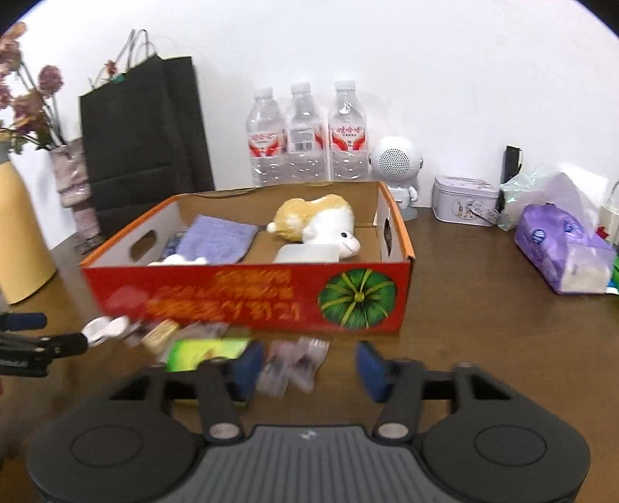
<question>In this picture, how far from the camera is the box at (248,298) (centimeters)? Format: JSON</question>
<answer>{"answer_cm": 22.8}</answer>
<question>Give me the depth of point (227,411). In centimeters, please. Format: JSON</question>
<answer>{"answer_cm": 6.4}</answer>
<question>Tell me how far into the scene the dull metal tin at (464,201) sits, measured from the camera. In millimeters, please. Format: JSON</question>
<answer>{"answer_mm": 405}</answer>
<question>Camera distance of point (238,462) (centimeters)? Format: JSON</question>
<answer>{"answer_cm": 4.6}</answer>
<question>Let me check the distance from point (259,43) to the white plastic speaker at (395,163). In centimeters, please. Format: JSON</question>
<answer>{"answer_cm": 32.3}</answer>
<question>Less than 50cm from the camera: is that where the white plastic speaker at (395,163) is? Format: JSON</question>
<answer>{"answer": true}</answer>
